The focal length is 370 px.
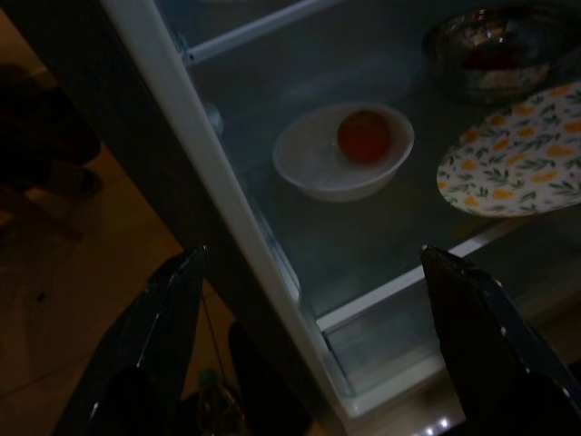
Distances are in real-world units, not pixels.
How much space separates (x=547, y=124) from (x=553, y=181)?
8.9cm

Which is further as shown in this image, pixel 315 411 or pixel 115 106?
pixel 315 411

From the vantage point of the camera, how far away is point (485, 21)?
0.490 metres

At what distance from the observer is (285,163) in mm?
427

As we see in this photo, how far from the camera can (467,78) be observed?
461 millimetres

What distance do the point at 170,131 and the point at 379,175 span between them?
0.281 metres

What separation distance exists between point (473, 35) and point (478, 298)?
1.735ft

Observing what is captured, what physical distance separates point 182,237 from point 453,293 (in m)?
0.135

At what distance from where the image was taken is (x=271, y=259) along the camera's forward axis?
215 mm

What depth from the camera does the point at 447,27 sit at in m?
0.496

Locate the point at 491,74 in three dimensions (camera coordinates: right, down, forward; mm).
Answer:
(237, -172, 443)

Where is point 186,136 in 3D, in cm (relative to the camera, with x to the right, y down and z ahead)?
(-4.4, -3.2, 14.8)

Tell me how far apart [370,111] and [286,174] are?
0.137 meters

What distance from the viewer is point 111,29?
0.385 feet

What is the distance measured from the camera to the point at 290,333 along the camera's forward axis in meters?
0.271

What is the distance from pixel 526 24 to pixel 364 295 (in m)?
0.419

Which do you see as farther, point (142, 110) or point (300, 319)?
point (300, 319)

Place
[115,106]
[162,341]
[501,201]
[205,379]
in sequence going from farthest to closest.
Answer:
[205,379]
[501,201]
[115,106]
[162,341]

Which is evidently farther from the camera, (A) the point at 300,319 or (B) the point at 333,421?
(B) the point at 333,421

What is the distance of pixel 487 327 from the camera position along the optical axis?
0.071 meters

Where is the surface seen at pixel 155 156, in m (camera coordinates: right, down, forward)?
(-0.057, -0.025, 0.151)

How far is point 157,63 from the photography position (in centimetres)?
12.8

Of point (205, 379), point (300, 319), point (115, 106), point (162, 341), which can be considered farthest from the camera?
point (205, 379)
